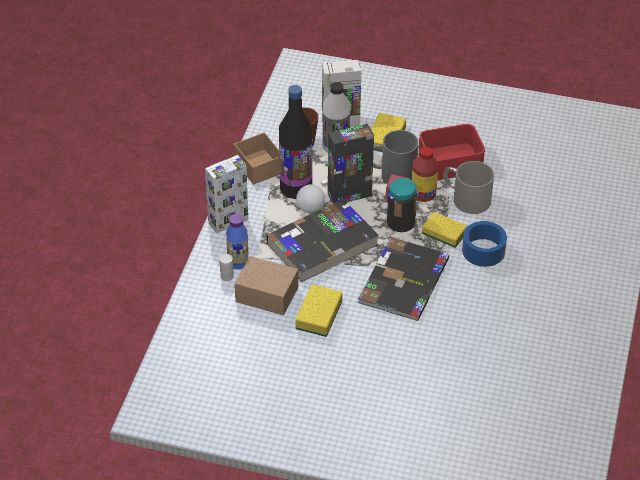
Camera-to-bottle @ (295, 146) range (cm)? 365 cm from the camera.
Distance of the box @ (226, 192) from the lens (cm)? The box @ (226, 192) sits about 362 cm away.
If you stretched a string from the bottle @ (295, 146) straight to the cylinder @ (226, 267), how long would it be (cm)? Approximately 32 cm.
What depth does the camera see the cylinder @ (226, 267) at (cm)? Maybe 356 cm.
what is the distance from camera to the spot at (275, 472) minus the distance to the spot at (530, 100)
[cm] Depth difference is -78 cm.
